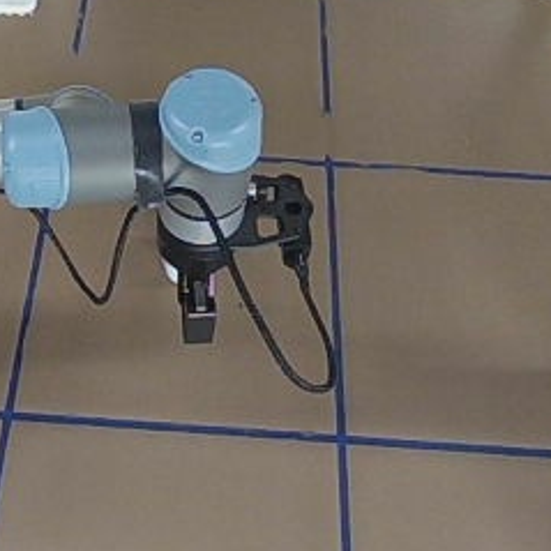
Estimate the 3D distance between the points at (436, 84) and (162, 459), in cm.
72.3
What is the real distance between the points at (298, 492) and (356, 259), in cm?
32.2
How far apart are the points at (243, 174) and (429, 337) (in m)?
0.57
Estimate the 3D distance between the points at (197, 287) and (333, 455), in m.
0.35
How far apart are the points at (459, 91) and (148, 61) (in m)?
0.49
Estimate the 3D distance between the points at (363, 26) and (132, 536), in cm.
86.6
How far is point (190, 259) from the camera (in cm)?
74.2
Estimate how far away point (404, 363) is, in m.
1.06
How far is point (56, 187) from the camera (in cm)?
62.0
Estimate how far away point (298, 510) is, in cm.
96.2
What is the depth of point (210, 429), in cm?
101.4
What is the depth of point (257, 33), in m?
1.39
